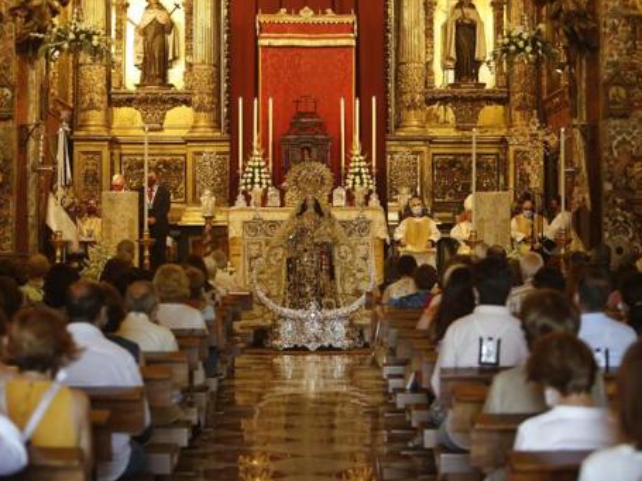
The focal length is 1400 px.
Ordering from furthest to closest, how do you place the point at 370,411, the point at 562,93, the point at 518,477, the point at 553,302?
the point at 562,93, the point at 370,411, the point at 553,302, the point at 518,477

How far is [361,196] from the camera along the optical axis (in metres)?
21.2

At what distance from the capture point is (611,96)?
17698mm

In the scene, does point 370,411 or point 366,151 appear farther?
point 366,151

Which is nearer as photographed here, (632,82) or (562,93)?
(632,82)

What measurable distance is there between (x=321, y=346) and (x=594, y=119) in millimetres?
4558

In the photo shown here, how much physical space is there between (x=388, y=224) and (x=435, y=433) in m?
14.0

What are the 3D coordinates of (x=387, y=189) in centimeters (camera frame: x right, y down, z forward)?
(112, -86, 2369)

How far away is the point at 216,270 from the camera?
50.7 feet

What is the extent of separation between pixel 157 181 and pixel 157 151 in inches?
26.4

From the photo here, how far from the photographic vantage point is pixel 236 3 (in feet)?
78.7

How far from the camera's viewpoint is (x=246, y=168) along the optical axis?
2231 centimetres

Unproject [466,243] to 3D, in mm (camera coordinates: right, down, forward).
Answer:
(1850, 36, 17889)

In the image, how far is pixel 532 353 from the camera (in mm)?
5357

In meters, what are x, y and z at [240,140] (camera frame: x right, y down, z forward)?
(-1.34, -1.67, 23.31)

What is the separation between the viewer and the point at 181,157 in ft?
77.8

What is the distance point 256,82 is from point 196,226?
2743 mm

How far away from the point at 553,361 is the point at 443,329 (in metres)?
4.11

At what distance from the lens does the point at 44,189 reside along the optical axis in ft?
63.6

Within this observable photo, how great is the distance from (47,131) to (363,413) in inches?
379

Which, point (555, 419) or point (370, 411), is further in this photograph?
point (370, 411)

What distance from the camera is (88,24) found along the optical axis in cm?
2182

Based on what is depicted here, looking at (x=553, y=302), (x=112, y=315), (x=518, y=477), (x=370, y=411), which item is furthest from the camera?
(x=370, y=411)
